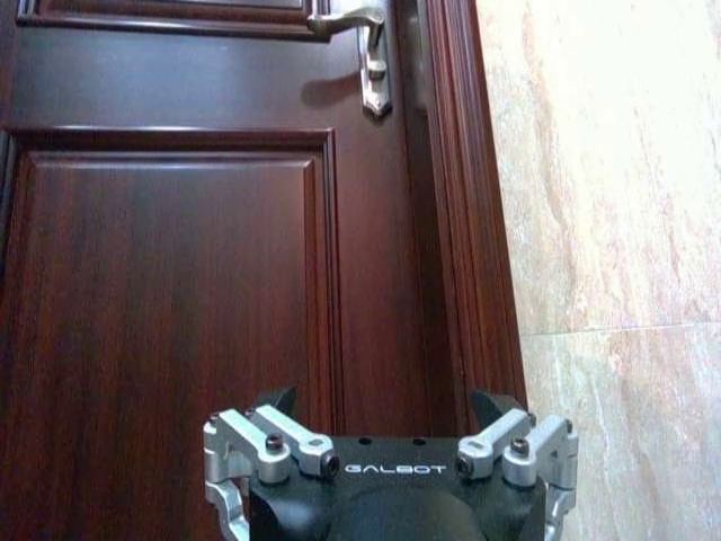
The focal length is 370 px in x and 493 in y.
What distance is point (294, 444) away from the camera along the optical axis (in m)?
0.130

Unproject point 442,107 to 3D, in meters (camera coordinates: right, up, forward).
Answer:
(0.094, 0.161, 0.476)

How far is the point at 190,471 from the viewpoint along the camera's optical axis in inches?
17.15

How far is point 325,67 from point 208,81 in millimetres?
176

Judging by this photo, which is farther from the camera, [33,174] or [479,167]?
[33,174]

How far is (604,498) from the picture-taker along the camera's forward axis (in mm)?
404

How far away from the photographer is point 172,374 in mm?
455

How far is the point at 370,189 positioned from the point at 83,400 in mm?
420

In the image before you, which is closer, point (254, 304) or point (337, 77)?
point (254, 304)

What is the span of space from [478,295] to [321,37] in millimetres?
400

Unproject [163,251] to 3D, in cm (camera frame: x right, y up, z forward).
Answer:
(-27.6, 2.0, 48.3)

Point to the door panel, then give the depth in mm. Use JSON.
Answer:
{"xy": [168, 294], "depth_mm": 473}

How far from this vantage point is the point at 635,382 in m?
0.437

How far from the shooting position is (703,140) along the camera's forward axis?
52.8cm

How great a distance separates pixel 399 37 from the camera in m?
0.594

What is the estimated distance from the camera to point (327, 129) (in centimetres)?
55.6

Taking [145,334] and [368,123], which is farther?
[368,123]

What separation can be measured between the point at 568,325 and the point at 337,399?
29.5 cm
